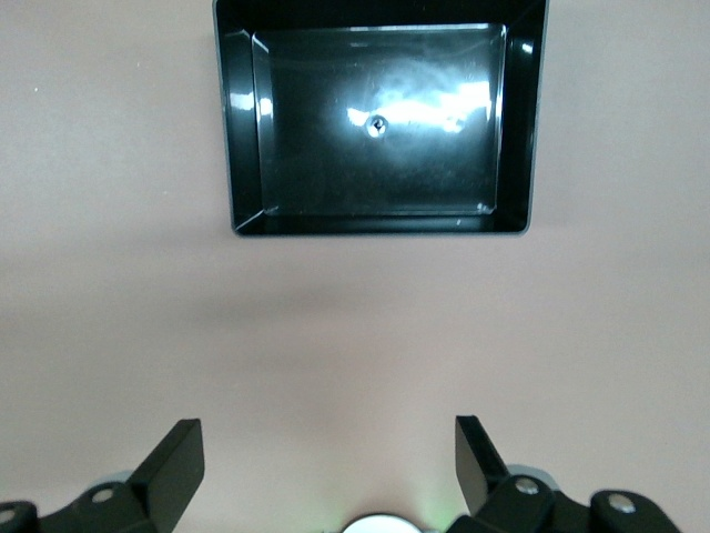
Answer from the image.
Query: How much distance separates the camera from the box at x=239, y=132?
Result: Roughly 18.8 inches.
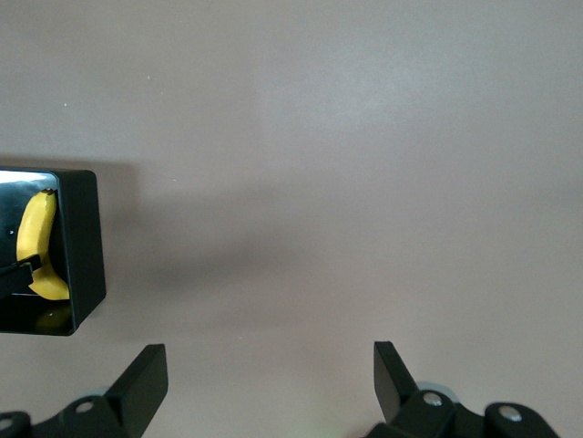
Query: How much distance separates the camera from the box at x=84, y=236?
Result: Roughly 20.5 inches.
